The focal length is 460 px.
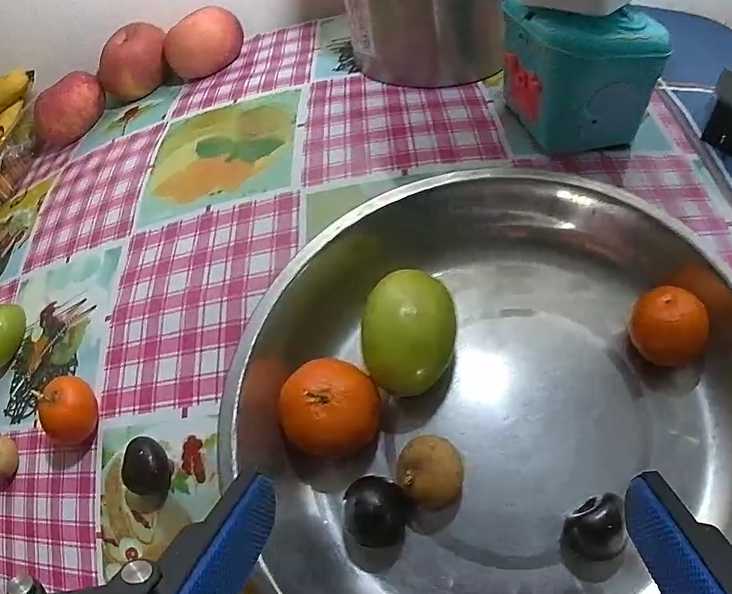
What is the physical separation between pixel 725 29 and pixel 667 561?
22.53 inches

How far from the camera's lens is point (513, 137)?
0.873ft

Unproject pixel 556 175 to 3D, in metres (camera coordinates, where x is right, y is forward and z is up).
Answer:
(0.088, 0.200, 0.060)

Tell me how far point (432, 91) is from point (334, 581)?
11.97 inches

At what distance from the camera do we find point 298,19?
1.326 feet

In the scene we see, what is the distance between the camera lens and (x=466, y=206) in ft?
0.69

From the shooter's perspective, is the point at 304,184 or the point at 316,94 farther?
the point at 316,94

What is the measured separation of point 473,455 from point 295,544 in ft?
0.26

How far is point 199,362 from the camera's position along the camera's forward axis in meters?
0.22

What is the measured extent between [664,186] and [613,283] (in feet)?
0.30

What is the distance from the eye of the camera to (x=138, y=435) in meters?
0.21

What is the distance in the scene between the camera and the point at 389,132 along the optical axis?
0.28m

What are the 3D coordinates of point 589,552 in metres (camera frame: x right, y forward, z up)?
(0.079, 0.133, -0.092)

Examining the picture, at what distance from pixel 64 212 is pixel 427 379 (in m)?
0.33

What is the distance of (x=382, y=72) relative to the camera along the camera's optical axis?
1.020 ft

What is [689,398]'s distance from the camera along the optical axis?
16.3 cm

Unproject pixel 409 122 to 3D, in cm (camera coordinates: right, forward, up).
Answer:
(2.5, 28.5, 11.4)

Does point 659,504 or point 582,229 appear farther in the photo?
point 582,229

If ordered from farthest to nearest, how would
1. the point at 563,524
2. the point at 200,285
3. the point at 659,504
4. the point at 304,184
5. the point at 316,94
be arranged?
the point at 316,94 → the point at 304,184 → the point at 200,285 → the point at 563,524 → the point at 659,504

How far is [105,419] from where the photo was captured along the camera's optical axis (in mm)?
217

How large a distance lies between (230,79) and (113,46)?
138 mm

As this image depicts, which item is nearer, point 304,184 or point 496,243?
point 496,243

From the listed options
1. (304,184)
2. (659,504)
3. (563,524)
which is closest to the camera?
(659,504)
